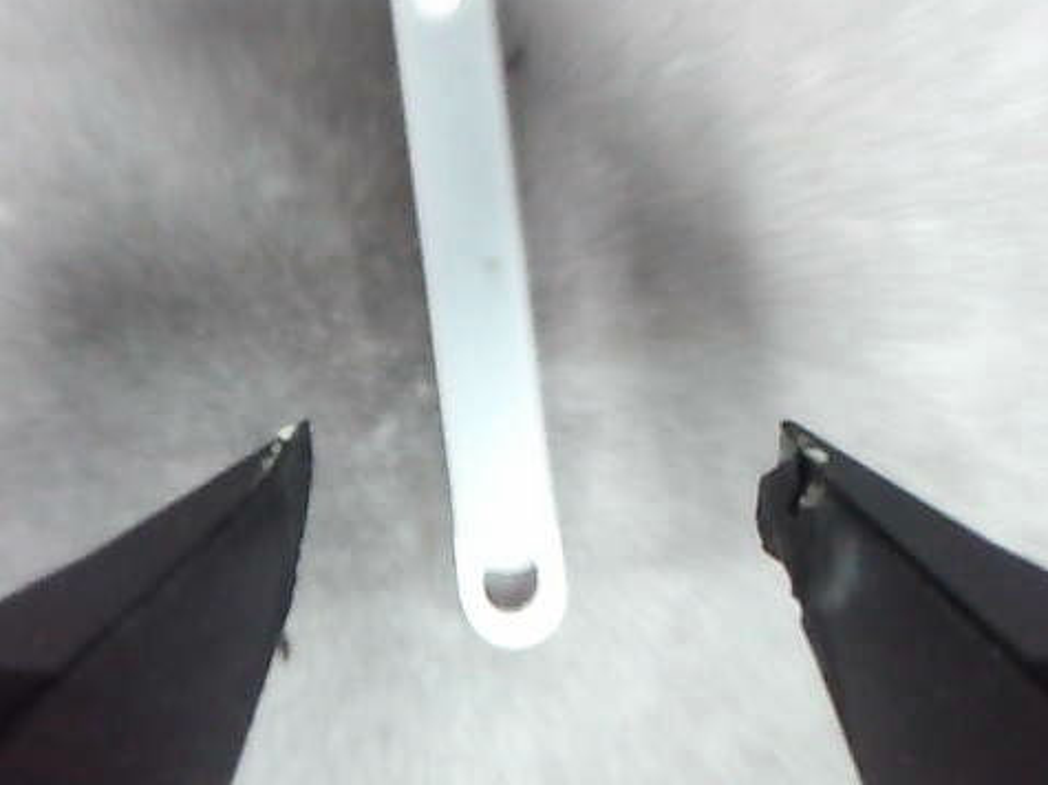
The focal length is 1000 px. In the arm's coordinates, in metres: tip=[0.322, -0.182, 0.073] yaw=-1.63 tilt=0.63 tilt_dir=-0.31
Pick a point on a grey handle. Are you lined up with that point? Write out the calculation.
Grey handle: at (473, 232)
Where the gripper would land if it went straight down: (490, 476)
Error right in the image: about -0.004 m
Error up in the image: about 0.046 m
Image right, in the arm's axes = (cos(yaw), sin(yaw)) = (cos(-1.63), sin(-1.63)) = (-0.059, -0.998)
Image up, in the arm's axes = (-sin(yaw), cos(yaw)) = (0.998, -0.059)
Move = error right * image right + error up * image up = -0.004 * (-0.059, -0.998) + 0.046 * (0.998, -0.059) = (0.046, 0.001) m
Target = tip + move = (0.322, -0.182) + (0.046, 0.001) = (0.368, -0.181) m
Length of the move = sqrt(0.046^2 + 0.001^2) = 0.046 m
Lined up (within 0.02 m)? 0.046 >= 0.02, so no
